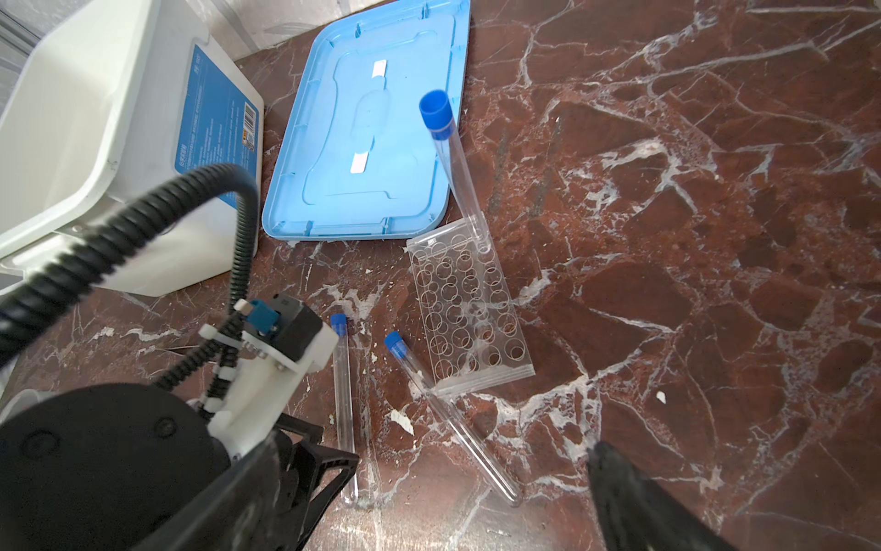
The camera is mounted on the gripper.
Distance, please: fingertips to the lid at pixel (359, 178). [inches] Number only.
13.1
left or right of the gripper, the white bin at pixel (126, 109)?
left
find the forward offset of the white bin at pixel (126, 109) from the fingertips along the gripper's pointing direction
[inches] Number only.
9.3
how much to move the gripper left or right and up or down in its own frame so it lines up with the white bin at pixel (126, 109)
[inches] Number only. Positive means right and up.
-10.0, 3.5
